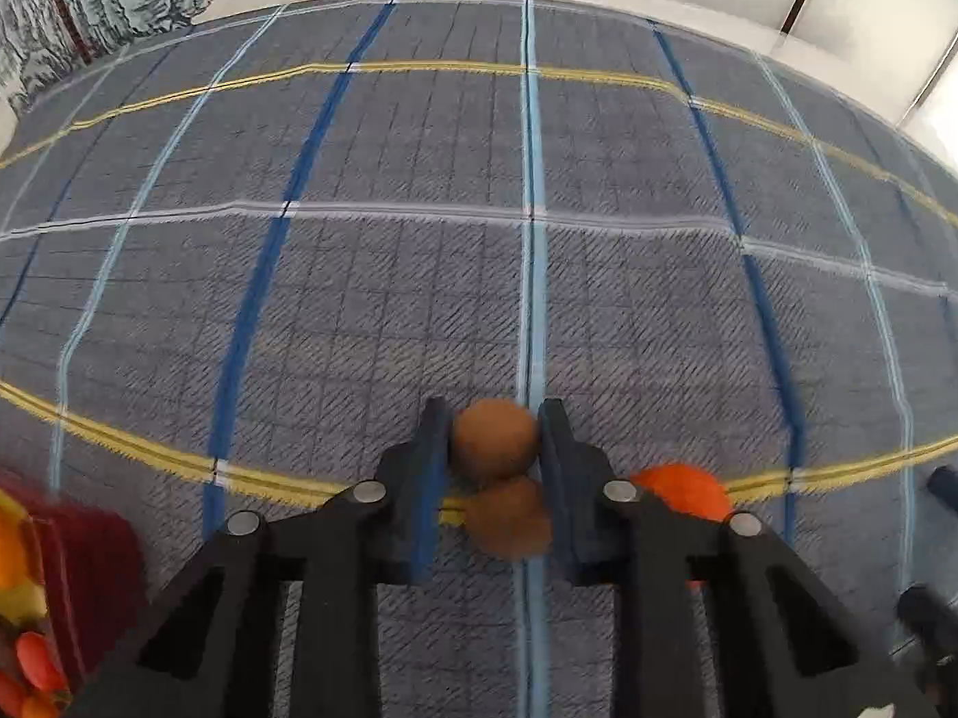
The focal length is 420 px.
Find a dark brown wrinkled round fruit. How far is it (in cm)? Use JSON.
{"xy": [492, 431], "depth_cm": 10.3}
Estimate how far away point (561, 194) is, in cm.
17.2
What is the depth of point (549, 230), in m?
0.162
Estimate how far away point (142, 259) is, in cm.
14.5
